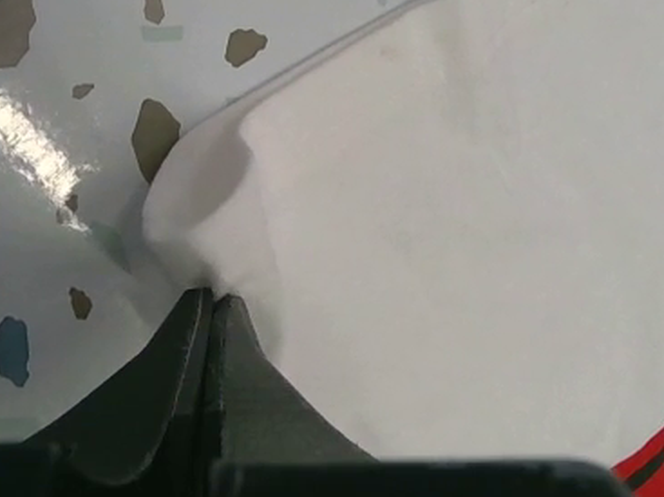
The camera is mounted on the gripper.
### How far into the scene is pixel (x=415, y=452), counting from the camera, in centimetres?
23.9 centimetres.

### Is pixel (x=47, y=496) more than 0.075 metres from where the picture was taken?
No.

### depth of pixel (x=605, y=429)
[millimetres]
308 millimetres.

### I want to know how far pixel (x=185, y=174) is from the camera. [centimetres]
16.3 centimetres.

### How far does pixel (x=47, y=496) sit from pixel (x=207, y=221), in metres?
0.130 metres.

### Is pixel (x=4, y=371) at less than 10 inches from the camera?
Yes.

